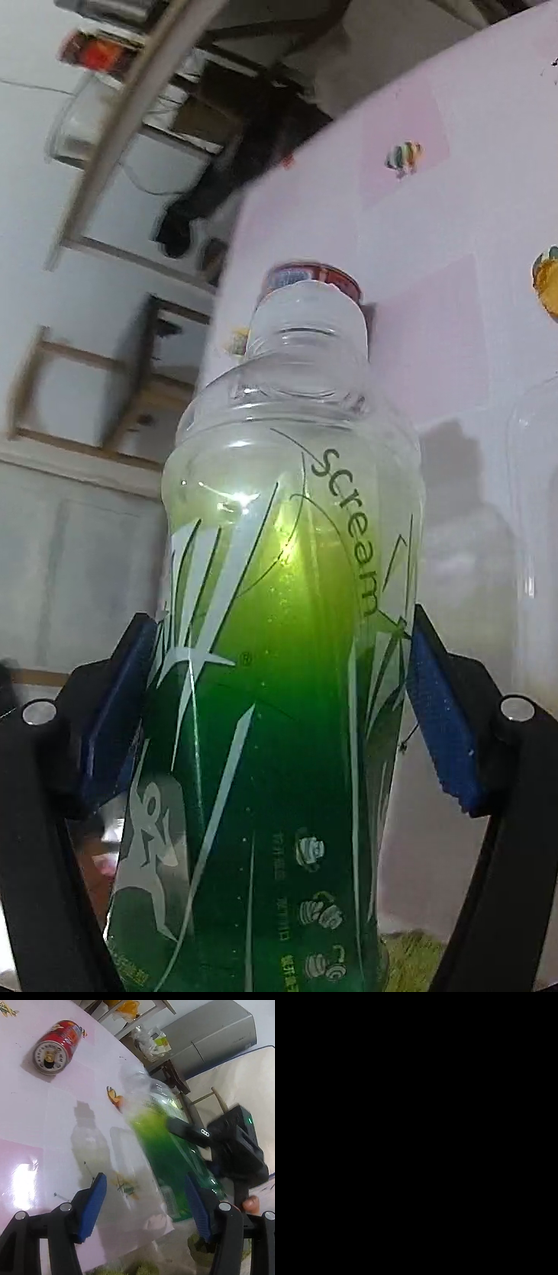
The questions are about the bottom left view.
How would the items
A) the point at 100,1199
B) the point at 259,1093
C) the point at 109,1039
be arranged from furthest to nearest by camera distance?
the point at 259,1093
the point at 109,1039
the point at 100,1199

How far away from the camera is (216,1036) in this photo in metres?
1.466

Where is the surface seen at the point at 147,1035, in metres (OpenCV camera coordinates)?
(0.094, -1.112, 1.527)

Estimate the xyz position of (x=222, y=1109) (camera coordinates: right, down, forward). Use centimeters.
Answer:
(87.1, -28.4, 150.1)

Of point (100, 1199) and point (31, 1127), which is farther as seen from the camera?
point (31, 1127)

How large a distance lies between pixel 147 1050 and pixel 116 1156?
1.487 metres

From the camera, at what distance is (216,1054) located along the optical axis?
171.9 cm

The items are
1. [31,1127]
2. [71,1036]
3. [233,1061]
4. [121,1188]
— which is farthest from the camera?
[233,1061]

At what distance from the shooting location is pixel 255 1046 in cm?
154.5

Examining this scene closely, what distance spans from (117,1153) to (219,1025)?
195.8 cm

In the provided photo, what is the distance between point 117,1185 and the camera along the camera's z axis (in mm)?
246

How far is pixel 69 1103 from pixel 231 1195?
0.273m

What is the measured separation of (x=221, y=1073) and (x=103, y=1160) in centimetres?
199.2

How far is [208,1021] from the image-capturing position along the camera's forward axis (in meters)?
1.468

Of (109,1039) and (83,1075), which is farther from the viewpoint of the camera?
(109,1039)

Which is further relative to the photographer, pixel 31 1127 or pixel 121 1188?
pixel 121 1188

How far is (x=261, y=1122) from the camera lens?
1.355 metres

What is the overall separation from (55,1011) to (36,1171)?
39.1 cm

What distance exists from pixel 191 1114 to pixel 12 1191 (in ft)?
4.429

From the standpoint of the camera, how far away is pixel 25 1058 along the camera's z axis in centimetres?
18.6

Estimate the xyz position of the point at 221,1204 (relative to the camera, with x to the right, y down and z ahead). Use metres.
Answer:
(0.045, 0.037, 0.075)

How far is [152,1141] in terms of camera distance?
187 millimetres

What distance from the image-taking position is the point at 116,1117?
0.321 m
